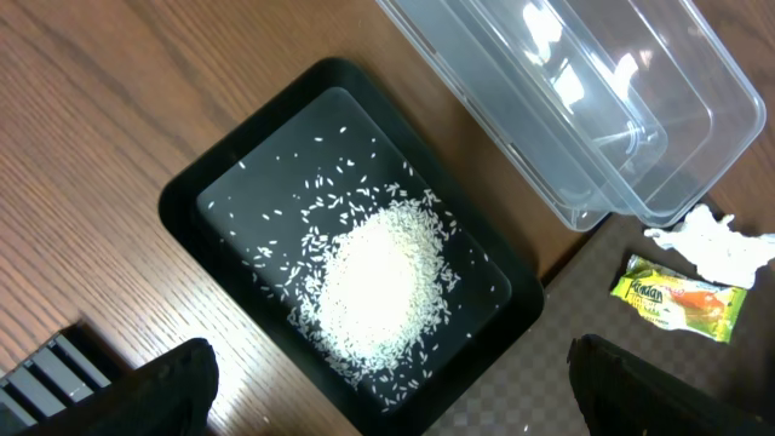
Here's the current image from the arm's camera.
required lateral move for the snack wrapper at <679, 303> ... right
the shallow black tray at <235, 177> lateral offset relative to the gripper ... left: 5.0 in
tool tip to the shallow black tray at <235, 177> along axis ... 9.3 in
fingertips → the white tissue at <728, 254> ... 17.3 in
the snack wrapper at <679, 303> ahead of fingertips along the approach axis ... 9.1 in
